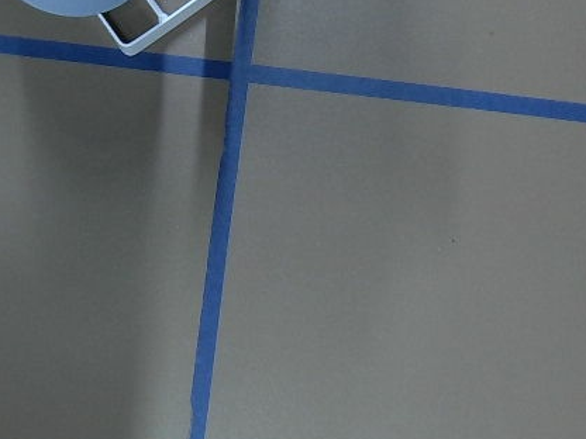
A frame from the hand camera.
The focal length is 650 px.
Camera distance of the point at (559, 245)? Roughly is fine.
0.37 meters
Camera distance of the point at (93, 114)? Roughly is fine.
0.35 meters
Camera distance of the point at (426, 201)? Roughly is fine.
0.36 meters
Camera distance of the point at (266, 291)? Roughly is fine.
0.35 meters
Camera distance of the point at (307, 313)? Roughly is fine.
0.35 meters
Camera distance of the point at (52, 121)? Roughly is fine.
0.35 meters
